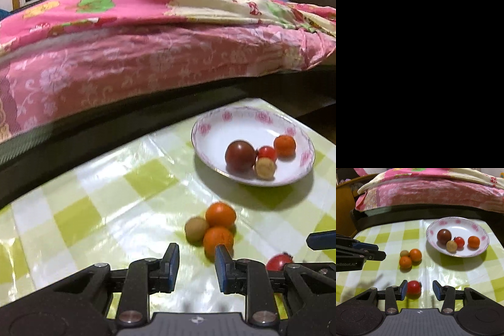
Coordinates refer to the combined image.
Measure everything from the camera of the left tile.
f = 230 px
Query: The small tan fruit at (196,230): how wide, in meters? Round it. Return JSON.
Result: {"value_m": 0.02}
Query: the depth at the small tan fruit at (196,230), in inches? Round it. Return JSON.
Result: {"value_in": 9}
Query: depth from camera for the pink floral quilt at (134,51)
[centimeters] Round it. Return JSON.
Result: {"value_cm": 28}
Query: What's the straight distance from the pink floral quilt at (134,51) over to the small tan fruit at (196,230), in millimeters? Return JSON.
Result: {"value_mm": 268}
